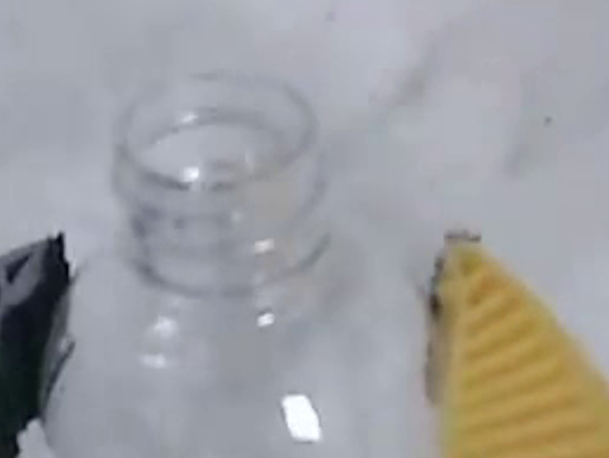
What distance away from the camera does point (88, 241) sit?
14.9 cm

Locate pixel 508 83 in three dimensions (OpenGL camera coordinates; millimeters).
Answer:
(27, 19, -143)

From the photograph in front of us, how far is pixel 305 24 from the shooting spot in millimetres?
136

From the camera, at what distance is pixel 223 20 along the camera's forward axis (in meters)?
0.134

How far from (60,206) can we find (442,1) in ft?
0.191

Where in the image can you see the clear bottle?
(215, 164)

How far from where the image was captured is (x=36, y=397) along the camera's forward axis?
116mm

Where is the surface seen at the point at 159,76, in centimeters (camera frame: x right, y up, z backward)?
(-1.9, 2.0, -13.7)

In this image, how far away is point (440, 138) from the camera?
0.480 ft

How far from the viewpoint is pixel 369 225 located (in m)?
0.153

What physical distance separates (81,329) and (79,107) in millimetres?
31

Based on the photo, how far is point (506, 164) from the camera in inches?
5.89

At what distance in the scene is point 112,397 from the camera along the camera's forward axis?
121 millimetres
